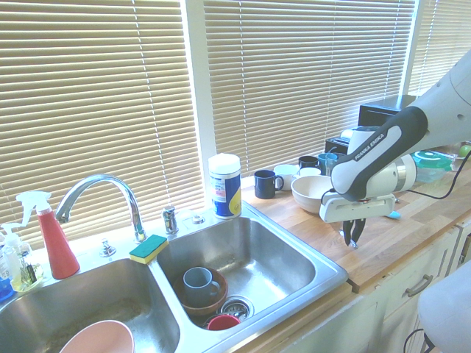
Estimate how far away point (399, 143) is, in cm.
47.0
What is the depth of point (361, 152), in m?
0.545
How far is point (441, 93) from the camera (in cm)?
42.7
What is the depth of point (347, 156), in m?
0.586
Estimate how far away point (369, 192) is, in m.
0.589
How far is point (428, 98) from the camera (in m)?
0.442
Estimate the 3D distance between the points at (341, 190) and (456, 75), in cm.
27.5
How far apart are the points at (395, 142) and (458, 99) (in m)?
0.100
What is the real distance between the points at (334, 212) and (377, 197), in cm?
11.2
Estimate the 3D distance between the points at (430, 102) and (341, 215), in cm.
38.7
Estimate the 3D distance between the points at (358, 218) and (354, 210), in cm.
3.8
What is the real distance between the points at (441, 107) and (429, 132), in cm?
3.8
